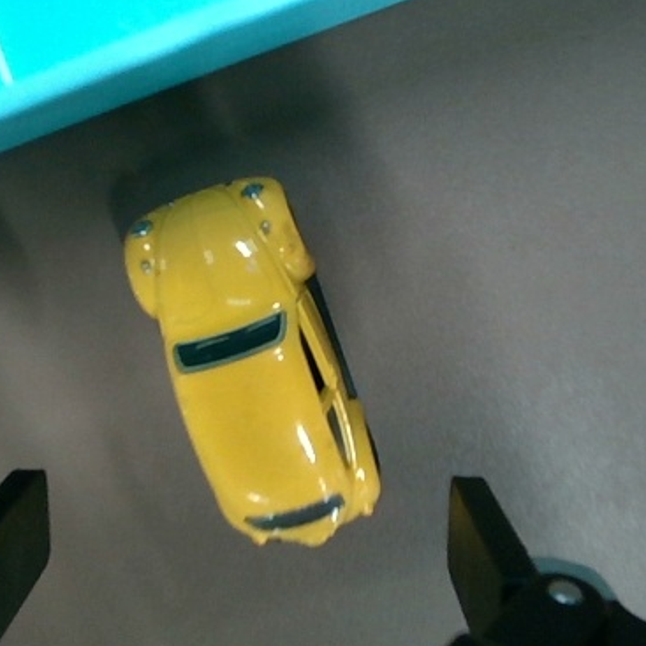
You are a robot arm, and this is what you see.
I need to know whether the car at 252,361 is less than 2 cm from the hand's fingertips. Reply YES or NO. NO
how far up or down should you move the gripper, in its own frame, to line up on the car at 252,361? up by 3.6 cm
